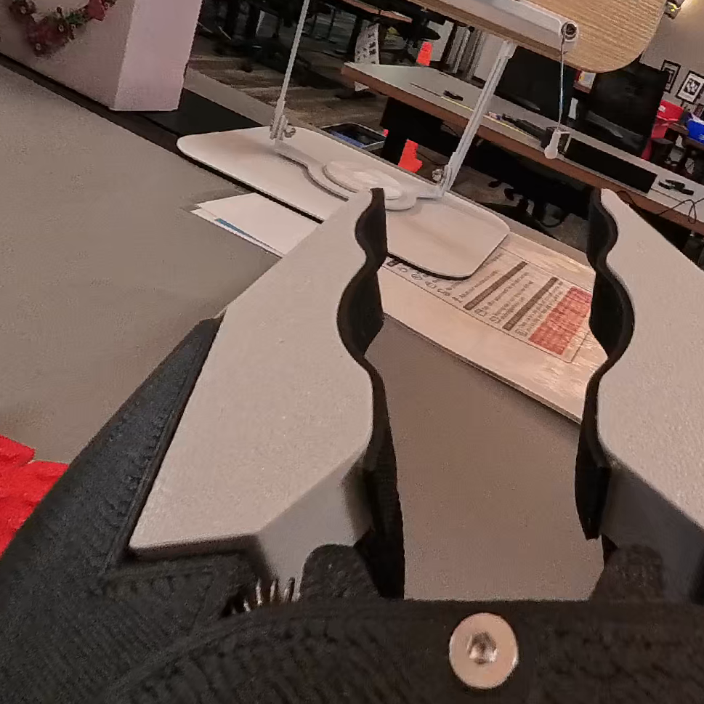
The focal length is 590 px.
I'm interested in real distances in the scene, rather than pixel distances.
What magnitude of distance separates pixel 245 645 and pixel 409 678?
0.015m

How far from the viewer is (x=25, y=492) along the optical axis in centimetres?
18.0

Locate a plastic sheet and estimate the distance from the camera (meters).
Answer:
[516,311], 0.355 meters

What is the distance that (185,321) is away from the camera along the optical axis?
0.270 metres

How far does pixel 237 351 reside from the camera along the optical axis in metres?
0.094

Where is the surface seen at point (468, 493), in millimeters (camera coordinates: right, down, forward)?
(46, 50, 227)

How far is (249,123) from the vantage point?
0.508 metres

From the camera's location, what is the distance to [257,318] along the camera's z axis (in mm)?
99

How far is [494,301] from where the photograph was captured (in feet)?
1.177

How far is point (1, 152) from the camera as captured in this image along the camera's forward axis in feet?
1.142

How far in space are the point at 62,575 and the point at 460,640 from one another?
42 millimetres

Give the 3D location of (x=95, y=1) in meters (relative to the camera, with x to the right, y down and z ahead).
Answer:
(-0.169, -0.241, 0.409)

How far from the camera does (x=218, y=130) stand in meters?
0.476

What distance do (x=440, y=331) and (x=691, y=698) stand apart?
268 mm
